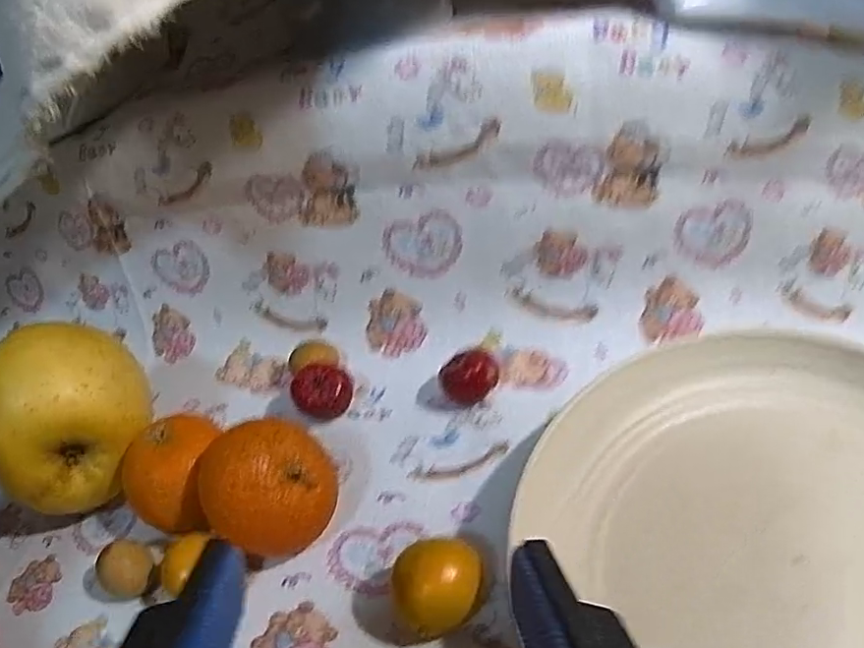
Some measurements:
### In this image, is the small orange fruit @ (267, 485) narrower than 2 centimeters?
No

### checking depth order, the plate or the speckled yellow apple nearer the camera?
The plate

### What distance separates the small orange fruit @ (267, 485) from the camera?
19.5 centimeters

